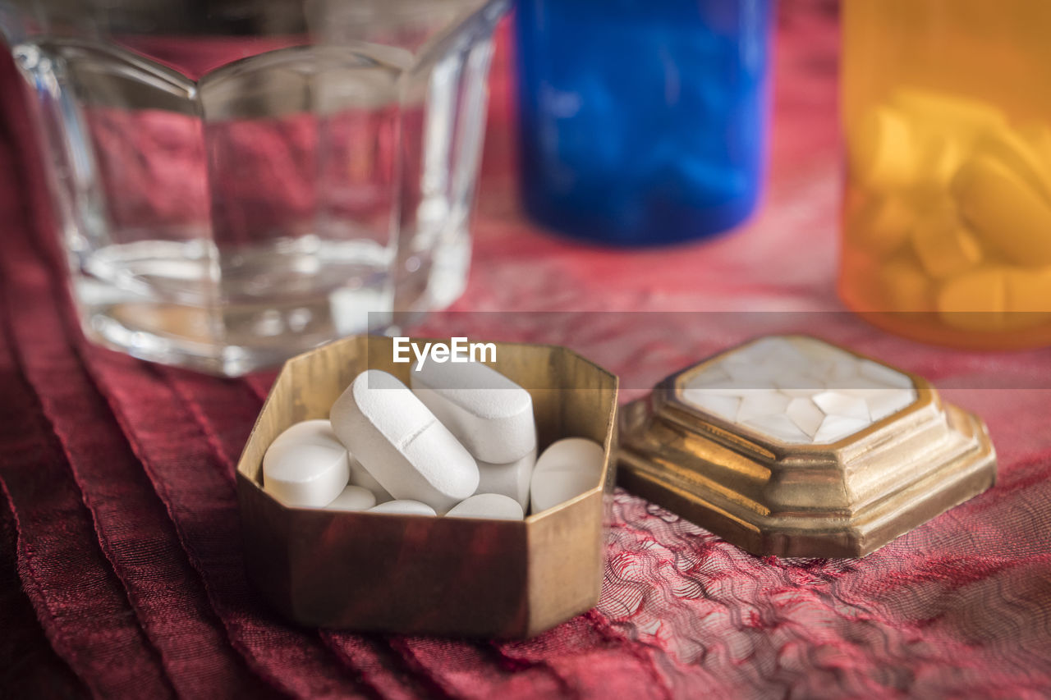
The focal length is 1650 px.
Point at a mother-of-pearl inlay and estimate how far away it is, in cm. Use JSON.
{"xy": [799, 389], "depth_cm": 21.2}
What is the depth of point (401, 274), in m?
0.269
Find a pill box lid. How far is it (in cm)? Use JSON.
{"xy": [801, 474], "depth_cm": 19.8}
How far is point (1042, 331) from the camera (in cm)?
24.6
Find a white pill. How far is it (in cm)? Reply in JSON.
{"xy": [402, 442], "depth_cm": 18.8}
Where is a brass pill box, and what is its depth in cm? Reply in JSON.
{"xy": [429, 546], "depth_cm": 17.6}
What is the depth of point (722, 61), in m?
0.277
